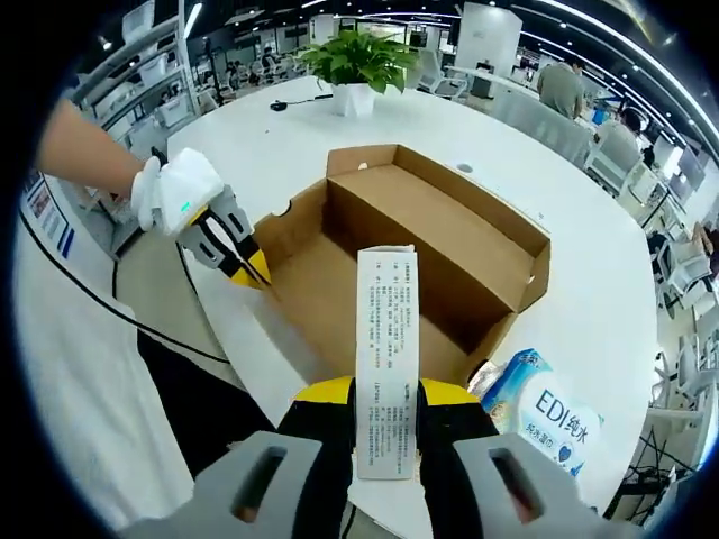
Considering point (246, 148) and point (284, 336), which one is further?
point (246, 148)

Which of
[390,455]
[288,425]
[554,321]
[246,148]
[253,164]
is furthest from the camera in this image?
[246,148]

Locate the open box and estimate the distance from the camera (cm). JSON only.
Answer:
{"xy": [448, 241], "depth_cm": 25.9}

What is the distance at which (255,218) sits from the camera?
394mm

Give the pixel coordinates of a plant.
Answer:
(358,62)

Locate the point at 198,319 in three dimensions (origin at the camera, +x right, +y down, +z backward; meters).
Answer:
(-0.991, 0.244, -1.015)

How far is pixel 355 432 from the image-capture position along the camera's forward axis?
0.294 feet

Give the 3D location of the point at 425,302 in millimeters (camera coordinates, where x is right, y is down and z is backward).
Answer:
(62, 36, -306)

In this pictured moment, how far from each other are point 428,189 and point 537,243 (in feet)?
0.619

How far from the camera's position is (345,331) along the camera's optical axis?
285 mm

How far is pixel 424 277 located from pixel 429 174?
7.41 inches

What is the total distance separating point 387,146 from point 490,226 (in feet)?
0.694

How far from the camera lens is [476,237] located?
0.288m

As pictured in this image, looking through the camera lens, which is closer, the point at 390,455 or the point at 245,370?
the point at 390,455

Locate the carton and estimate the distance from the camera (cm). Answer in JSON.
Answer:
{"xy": [385, 377], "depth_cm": 9.6}

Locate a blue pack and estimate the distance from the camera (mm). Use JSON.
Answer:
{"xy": [542, 418], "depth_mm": 123}

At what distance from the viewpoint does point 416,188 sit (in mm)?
345

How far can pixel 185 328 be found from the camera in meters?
0.979

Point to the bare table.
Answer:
[584, 190]

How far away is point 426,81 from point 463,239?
271.4cm

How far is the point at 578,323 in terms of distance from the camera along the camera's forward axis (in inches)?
11.51

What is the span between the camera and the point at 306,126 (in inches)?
24.98
